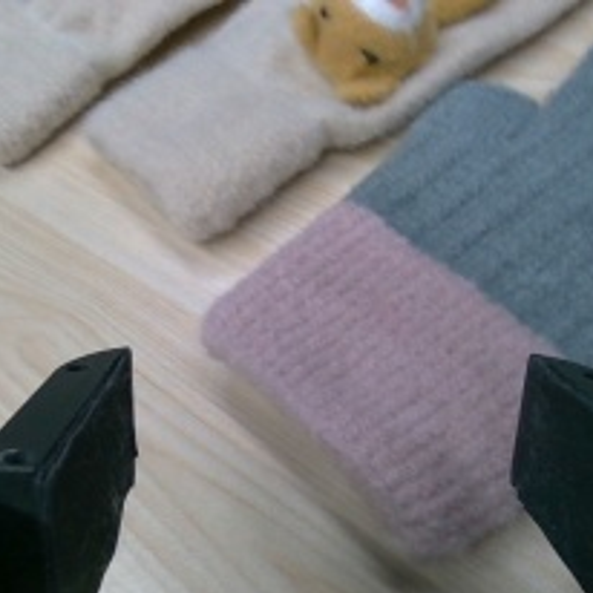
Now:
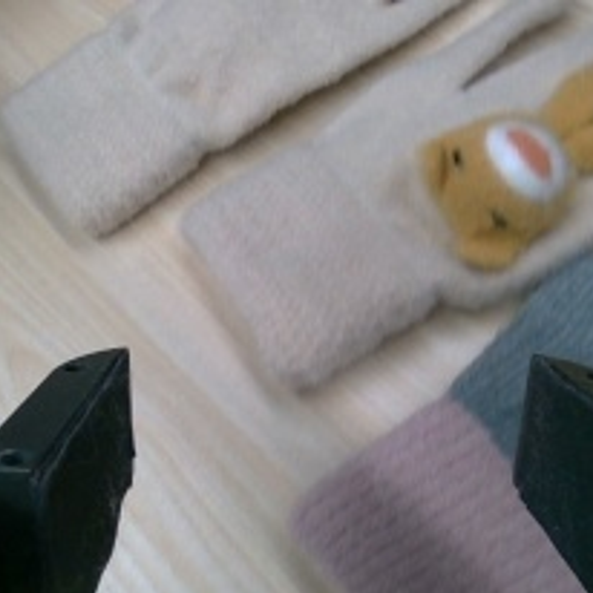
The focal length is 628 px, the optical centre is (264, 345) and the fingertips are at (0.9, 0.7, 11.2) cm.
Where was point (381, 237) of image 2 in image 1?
[268, 98]
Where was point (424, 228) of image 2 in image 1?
[307, 90]
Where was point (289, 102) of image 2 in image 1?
[177, 22]
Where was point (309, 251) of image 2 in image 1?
[203, 116]
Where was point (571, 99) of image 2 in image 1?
out of view
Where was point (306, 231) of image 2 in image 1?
[199, 105]
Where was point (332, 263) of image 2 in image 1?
[225, 120]
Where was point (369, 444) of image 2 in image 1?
[271, 252]
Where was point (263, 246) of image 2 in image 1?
[160, 122]
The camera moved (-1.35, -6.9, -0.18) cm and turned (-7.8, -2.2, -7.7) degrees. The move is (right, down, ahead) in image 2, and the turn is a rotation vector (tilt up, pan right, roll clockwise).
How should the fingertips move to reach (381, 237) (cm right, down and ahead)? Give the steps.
Match in image 1: (268, 98)
Lens distortion: small
Without the rotation = (268, 98) rotated by (7.8, 2.2, 7.7) degrees = (335, -3)
Shift in y = -3 − 237 = -240 px
Pixels from centre = -3 − 345 = -348 px
Depth = (focal length × move down − pixels from centre × move ahead) ÷ shift = (628 × (-6.9) − (-348) × (-0.18)) ÷ (-240) = (-4333.2 − 62.64) ÷ (-240) = -4395.84 ÷ (-240) = 18.3 cm
Right of the camera = (x − centre x) × depth ÷ focal length = (381 − 264) × 18.3 ÷ 628 = 3.4 cm
Down from the camera = (y − centre y) × depth ÷ focal length = (237 − 345) × 18.3 ÷ 628 = -3.1 cm
Offset = (right, down, depth) − fingertips = (3.4, -3.1, 18.3) − (0.9, 0.7, 11.2) = (2.5, -3.8, 7.1) cm
Between the fingers? no
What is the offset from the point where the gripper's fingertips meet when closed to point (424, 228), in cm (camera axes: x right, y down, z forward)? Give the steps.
Match in image 1: (307, 90)
Lens distortion: small
Without the rotation = (307, 90) rotated by (7.8, 2.2, 7.7) degrees = (377, -7)
Shift in y = -7 − 228 = -235 px
Pixels from centre = -7 − 345 = -352 px
Depth = (focal length × move down − pixels from centre × move ahead) ÷ shift = (628 × (-6.9) − (-352) × (-0.18)) ÷ (-235) = (-4333.2 − 63.36) ÷ (-235) = -4396.56 ÷ (-235) = 18.7 cm
Right of the camera = (x − centre x) × depth ÷ focal length = (424 − 264) × 18.7 ÷ 628 = 4.8 cm
Down from the camera = (y − centre y) × depth ÷ focal length = (228 − 345) × 18.7 ÷ 628 = -3.5 cm
Offset = (right, down, depth) − fingertips = (4.8, -3.5, 18.7) − (0.9, 0.7, 11.2) = (3.9, -4.2, 7.5) cm
Between the fingers? no
